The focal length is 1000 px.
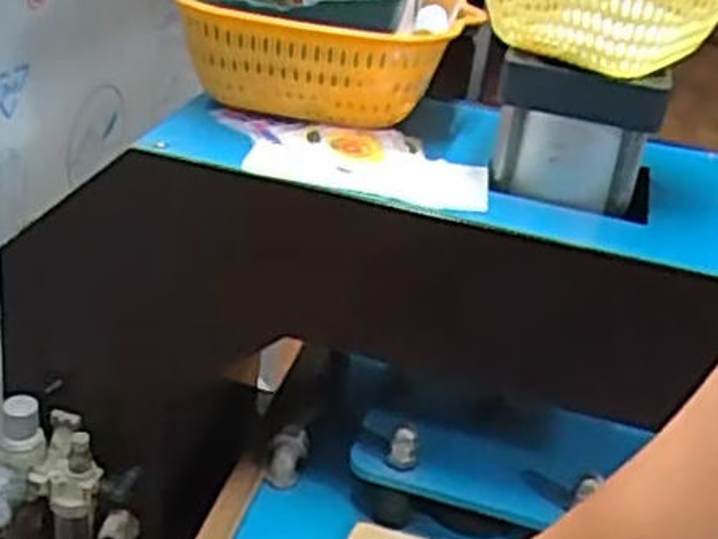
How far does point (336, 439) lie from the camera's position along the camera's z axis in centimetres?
88.2

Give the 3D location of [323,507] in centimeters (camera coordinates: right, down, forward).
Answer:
(-2.9, 19.1, 81.9)

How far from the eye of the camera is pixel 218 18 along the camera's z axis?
2.393ft

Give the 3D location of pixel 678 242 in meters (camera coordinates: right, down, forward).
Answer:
(0.209, -0.018, 0.668)

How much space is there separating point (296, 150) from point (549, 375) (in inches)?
11.48

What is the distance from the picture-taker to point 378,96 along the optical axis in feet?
2.419

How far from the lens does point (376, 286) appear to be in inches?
29.77

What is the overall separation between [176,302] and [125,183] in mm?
117

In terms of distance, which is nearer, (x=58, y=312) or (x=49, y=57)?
(x=58, y=312)

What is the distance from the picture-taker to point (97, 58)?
3.887 feet

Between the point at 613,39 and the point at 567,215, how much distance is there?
12.5 centimetres

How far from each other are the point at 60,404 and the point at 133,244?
0.199m

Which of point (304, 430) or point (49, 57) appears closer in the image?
point (304, 430)

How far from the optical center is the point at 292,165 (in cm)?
69.6

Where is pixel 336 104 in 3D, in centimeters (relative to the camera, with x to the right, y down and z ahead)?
(-1.7, -12.5, 75.2)

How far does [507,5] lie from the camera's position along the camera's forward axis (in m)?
0.711

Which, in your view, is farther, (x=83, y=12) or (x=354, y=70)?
(x=83, y=12)

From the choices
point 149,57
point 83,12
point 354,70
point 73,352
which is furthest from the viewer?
point 149,57

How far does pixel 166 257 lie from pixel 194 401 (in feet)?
0.591

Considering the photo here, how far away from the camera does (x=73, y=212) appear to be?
71.9 cm

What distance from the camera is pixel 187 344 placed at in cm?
81.7

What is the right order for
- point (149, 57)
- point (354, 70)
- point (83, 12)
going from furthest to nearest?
point (149, 57)
point (83, 12)
point (354, 70)

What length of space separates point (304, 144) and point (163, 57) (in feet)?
2.044
